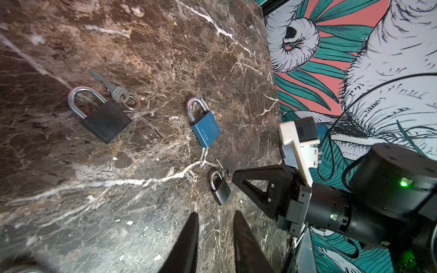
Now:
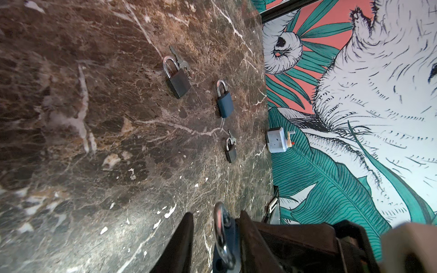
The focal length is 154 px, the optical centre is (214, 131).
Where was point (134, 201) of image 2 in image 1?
out of view
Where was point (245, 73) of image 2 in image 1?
[241, 79]
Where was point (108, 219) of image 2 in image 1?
out of view
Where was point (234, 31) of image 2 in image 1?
[218, 31]
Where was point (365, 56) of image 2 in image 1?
[416, 29]
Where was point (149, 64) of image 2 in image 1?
[44, 106]
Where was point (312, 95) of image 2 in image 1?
[340, 92]
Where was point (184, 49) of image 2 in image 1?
[122, 69]
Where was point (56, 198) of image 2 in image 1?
out of view
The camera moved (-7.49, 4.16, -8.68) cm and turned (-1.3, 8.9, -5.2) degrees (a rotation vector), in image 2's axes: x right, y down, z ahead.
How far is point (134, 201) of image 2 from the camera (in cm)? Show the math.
Match in image 1: out of view, so can't triangulate
Depth ≈ 16.7 cm
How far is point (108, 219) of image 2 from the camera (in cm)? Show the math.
Match in image 1: out of view, so can't triangulate
Depth ≈ 14.6 cm
